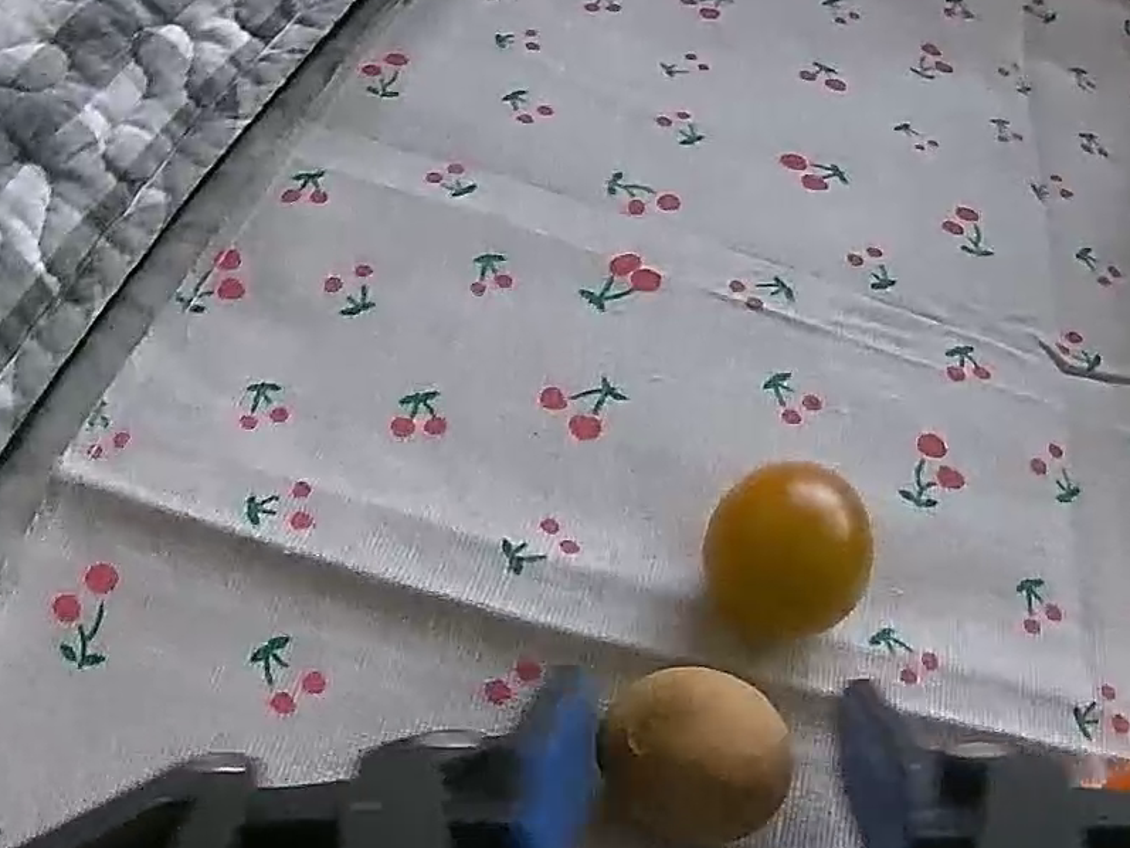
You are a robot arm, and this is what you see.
> In the picture, is moving to the cherry-print cloth located at (745, 224) from the centre a move away from or towards the right edge?
Towards
> Zoomed in at the bottom of this image and scrolling up, which of the small brown fruit located at (694, 755) or the yellowish fruit located at (786, 550) comes into view first?
The small brown fruit
> If x were measured rightward from the left edge, which of the yellowish fruit located at (786, 550) and the image centre would have the higher x, the object or the centre?
The object
